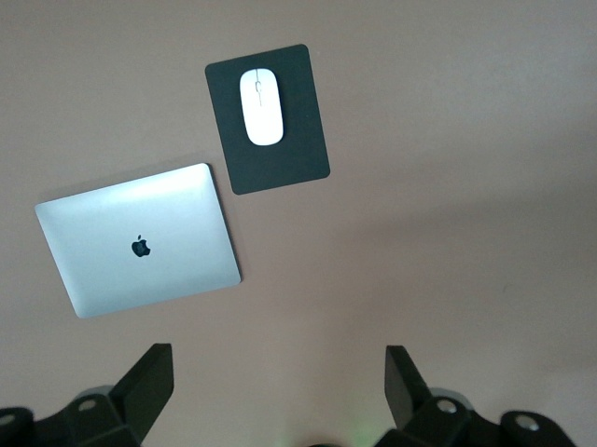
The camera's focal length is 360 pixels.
- Measured from the camera, is point x=501, y=402 farther than point x=503, y=95? Answer yes or no.
- yes
- From the viewpoint of this shot, is point x=173, y=85 under 700 mm away? Answer yes or no.
- yes
- what is distance of point x=256, y=204 to the camera
Tell me briefly.
- 604 mm or so.
- I'd like the distance from the camera to point x=572, y=161. Answer in a sentence.
- Its depth is about 588 mm.
- Please compute the straight-line distance between point x=173, y=85 and point x=256, y=204. Answer in a sentence.
- It's about 229 mm.
